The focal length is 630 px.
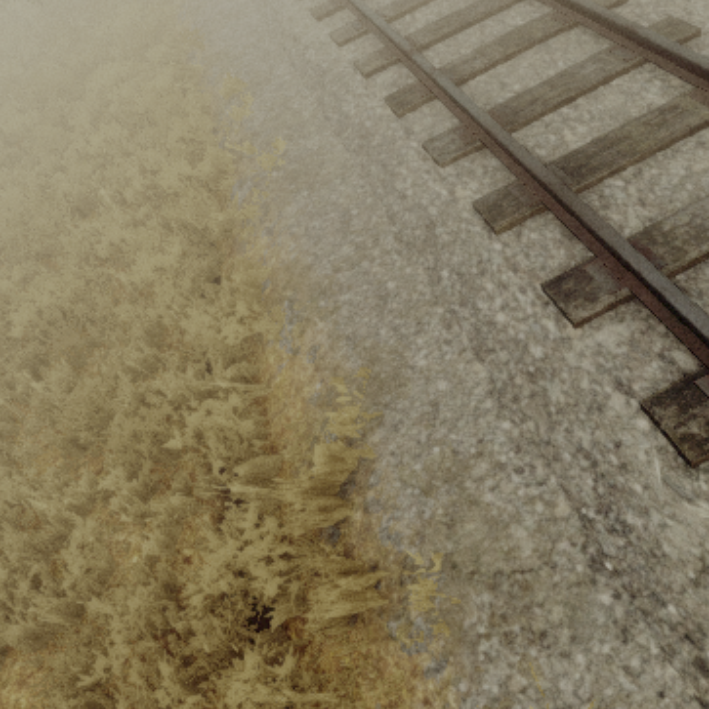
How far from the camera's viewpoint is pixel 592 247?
3.85 m

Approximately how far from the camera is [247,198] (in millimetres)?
6248

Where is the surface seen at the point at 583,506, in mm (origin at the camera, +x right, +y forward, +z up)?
(1156, 3236, -739)

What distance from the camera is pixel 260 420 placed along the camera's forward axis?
4.94 meters

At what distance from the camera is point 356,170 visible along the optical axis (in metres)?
5.61

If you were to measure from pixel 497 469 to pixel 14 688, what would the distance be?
11.4 ft

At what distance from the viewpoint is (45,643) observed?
466cm

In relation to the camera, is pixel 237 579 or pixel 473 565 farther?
pixel 237 579

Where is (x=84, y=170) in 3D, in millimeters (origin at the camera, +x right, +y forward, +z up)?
(-3456, 7982, 2403)

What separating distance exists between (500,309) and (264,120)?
4.17 m

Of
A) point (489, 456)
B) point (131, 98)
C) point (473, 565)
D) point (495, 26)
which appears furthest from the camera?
point (131, 98)

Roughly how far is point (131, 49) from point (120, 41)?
3.03 ft

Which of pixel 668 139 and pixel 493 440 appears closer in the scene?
pixel 493 440

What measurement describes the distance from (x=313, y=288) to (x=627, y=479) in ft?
8.97

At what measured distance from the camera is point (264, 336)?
528cm

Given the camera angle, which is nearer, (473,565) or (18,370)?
(473,565)

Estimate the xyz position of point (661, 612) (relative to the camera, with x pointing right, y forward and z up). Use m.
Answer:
(1.35, 2.86, -1.10)

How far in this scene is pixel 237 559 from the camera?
3856 millimetres

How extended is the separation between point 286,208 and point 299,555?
119 inches

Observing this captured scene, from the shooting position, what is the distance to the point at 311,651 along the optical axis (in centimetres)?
393

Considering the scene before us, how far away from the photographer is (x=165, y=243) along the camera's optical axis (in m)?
6.25

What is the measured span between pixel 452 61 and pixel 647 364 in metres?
3.83

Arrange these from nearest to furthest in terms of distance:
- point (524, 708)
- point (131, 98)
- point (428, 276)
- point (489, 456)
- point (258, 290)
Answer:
1. point (524, 708)
2. point (489, 456)
3. point (428, 276)
4. point (258, 290)
5. point (131, 98)
